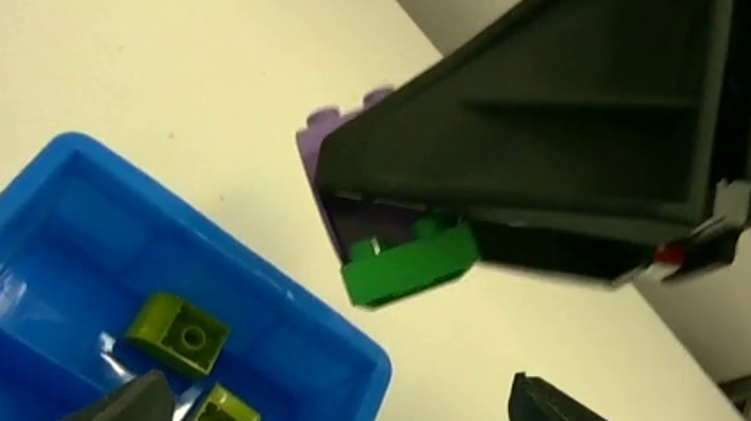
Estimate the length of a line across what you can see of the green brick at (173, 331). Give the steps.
Actual size ≈ 4.7 cm
Opposite edges: (139, 312), (216, 356)
Size in the image = √((216 - 139)² + (356 - 312)²) = 89 px
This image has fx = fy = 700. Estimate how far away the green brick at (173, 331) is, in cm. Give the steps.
Depth = focal length × actual size / size in the image = 700 × 4.7 / 89 = 37.0 cm
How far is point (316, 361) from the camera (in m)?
0.388
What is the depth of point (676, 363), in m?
0.663
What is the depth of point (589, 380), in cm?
58.4
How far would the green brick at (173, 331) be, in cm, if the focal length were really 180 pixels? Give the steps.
Depth = focal length × actual size / size in the image = 180 × 4.7 / 89 = 9.5 cm
